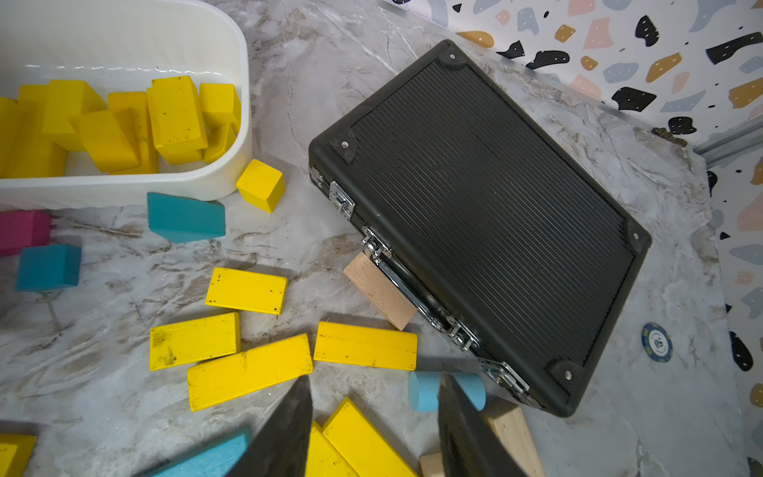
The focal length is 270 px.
Operator: If you stood opposite the camera facing the lens, which side is the white tub at (112, 43) on, left or right?
Robot: right
Operator: If the camera were level and pointing due north, would the yellow building block at (242, 373) be toward the west or east?
Robot: west
